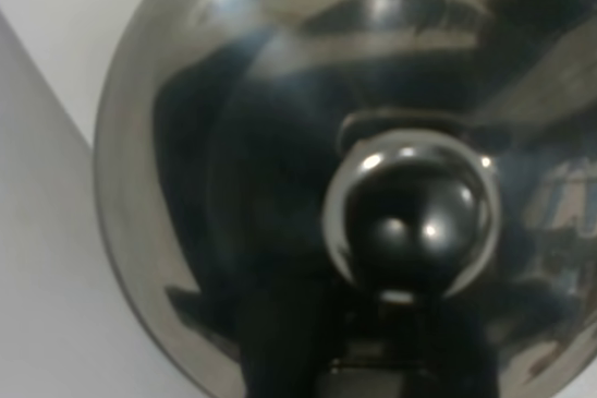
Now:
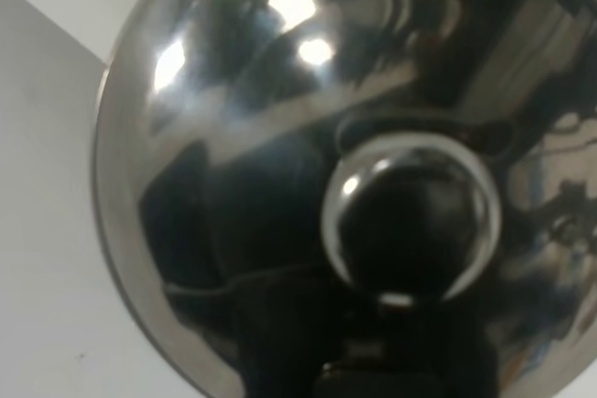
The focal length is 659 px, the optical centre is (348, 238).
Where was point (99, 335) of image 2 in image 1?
out of view
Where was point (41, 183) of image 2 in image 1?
out of view
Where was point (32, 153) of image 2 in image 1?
out of view
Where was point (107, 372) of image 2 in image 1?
out of view
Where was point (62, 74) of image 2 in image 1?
out of view
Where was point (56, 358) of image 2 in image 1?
out of view
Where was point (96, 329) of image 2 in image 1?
out of view
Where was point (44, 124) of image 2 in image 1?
out of view
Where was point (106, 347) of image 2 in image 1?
out of view
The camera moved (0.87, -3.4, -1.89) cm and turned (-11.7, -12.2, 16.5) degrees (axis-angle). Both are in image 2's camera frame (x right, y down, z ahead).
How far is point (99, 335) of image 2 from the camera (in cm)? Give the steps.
Same point in image 1: out of view, so can't triangulate
Depth by eye ≈ 37.3 cm
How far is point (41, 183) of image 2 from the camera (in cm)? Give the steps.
Same point in image 1: out of view, so can't triangulate
Depth by eye ≈ 37.6 cm
